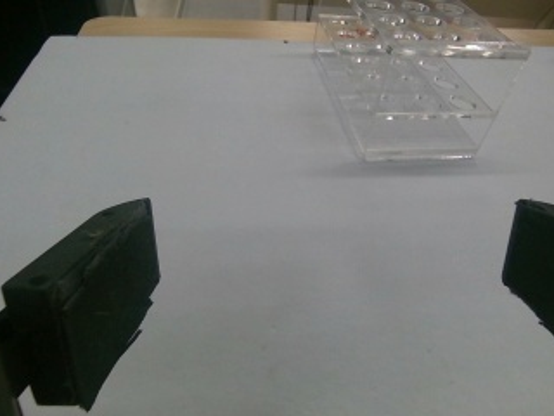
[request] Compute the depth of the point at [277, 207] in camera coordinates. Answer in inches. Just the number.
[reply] 7.9
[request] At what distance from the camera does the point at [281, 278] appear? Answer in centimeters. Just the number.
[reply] 17.1
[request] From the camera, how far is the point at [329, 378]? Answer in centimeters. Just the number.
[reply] 14.1
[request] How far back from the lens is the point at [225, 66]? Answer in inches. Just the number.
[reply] 12.1
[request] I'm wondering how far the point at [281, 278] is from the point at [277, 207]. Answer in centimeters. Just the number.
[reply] 4.4
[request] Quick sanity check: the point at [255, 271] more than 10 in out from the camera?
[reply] no
